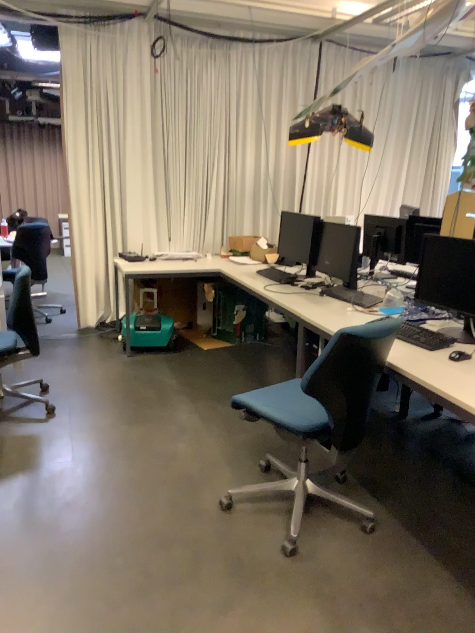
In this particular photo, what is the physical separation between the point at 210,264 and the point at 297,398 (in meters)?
2.31

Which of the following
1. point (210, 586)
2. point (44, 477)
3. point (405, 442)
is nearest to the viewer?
point (210, 586)

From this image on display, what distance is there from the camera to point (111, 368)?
407 cm

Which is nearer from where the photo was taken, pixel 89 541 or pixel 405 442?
pixel 89 541

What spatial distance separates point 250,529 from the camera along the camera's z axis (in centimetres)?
225

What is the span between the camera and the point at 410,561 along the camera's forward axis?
6.87 ft

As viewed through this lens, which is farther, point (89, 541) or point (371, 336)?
point (89, 541)

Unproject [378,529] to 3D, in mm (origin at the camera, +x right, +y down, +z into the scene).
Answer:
(608, 933, 2275)

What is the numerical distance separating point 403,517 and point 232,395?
106 centimetres

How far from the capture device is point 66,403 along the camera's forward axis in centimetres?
342

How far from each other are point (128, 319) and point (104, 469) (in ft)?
6.76

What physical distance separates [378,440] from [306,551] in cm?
110

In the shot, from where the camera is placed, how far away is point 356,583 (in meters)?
1.97

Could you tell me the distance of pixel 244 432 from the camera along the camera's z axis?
3143 mm

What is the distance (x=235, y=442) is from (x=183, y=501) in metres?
0.65

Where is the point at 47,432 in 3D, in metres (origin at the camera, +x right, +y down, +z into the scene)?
(-1.11, 0.68, 3.02)

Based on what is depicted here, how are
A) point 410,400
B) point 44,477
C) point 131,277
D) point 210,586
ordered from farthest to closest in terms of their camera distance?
point 131,277
point 410,400
point 44,477
point 210,586

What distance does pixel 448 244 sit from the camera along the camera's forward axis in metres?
2.63

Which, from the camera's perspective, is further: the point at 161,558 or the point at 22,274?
the point at 22,274

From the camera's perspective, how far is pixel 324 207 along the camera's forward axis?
4996 millimetres

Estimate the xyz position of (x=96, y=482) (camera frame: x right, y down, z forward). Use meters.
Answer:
(-0.69, 0.82, 2.56)

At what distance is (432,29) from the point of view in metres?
3.59

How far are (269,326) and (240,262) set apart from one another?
2.11 ft
